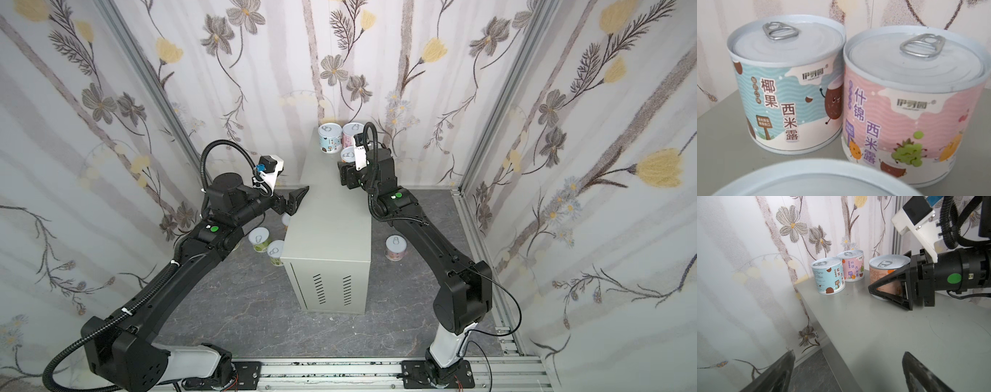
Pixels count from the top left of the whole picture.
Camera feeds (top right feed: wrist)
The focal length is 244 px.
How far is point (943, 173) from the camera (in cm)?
14.2
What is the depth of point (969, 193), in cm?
13.8
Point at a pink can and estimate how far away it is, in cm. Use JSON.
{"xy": [912, 104], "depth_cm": 11.0}
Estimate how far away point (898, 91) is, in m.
0.109
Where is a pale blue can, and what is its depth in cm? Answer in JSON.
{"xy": [785, 85], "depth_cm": 13.4}
